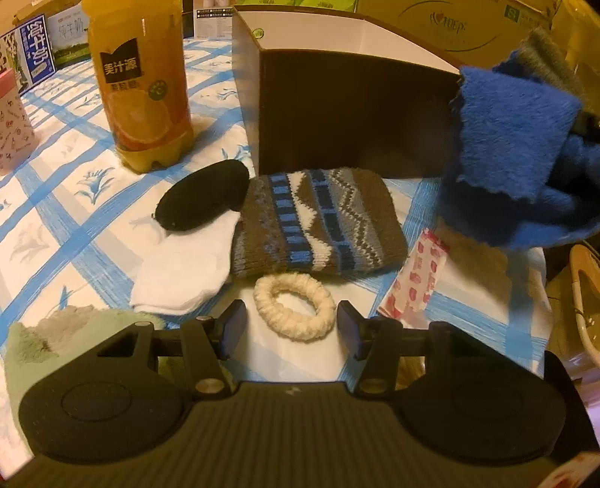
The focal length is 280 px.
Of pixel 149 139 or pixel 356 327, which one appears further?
pixel 149 139

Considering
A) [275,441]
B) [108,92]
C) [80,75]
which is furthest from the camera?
[80,75]

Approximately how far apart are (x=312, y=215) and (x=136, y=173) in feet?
0.588

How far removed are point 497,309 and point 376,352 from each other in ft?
0.572

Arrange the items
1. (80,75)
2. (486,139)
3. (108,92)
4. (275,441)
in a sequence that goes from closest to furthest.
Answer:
(275,441), (486,139), (108,92), (80,75)

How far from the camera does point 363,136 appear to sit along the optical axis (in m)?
0.207

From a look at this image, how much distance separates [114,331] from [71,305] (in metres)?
0.067

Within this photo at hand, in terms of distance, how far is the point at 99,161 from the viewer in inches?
9.66

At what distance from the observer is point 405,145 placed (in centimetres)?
22.4

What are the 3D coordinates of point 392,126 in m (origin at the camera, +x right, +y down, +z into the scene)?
(0.081, -0.090, 0.204)

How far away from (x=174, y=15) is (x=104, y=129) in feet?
0.657

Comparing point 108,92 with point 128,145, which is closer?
point 108,92

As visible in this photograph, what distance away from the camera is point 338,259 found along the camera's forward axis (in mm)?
170

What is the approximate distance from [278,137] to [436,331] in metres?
0.163

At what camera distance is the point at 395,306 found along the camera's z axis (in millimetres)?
172

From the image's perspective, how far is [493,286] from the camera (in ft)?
0.619

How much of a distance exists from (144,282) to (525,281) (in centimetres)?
31.4

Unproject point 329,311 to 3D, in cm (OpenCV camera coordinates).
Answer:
(2.1, 4.4, 16.0)

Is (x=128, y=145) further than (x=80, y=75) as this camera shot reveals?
No

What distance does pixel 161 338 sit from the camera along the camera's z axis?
0.085 meters

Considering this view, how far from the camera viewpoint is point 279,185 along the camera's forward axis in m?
0.203

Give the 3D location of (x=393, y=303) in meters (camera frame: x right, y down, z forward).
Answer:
(0.066, 0.043, 0.173)

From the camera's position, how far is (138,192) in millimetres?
222
